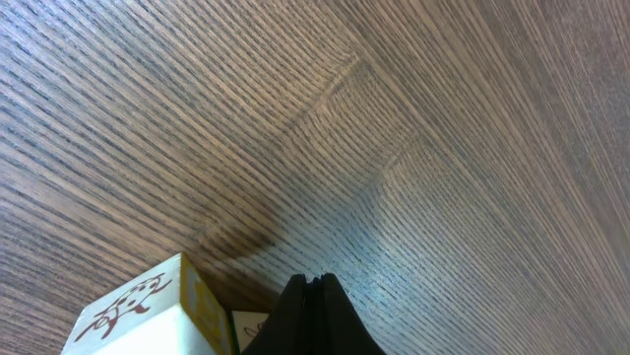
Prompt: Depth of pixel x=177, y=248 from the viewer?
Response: Around 99 mm

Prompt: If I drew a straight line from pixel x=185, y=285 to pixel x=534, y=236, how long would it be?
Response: Around 165 mm

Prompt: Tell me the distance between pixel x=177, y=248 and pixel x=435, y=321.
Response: Around 120 mm

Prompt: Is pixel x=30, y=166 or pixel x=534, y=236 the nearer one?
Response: Pixel x=30, y=166

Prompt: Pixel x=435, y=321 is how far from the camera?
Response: Around 149 mm

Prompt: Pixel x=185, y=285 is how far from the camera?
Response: Around 84 mm

